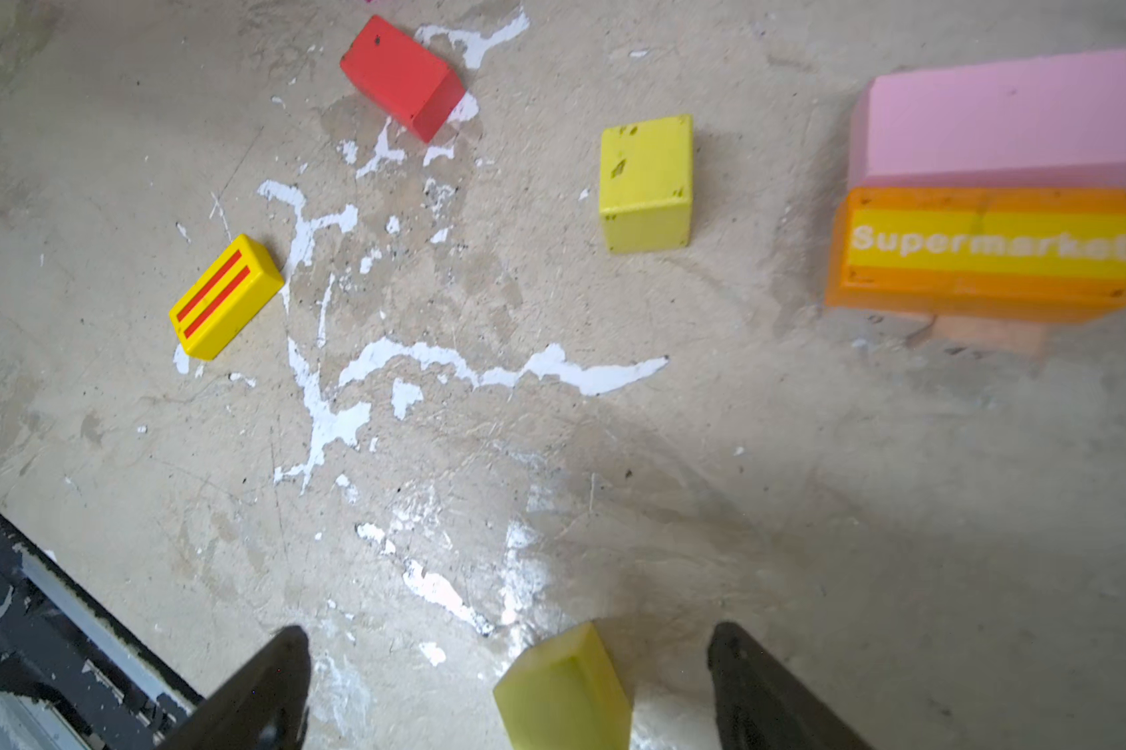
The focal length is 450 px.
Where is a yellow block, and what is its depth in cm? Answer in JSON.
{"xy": [647, 151], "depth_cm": 14.5}
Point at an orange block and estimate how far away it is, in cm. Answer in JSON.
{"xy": [1001, 253], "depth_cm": 11.2}
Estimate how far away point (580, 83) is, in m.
0.192
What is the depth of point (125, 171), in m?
0.288
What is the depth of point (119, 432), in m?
0.251
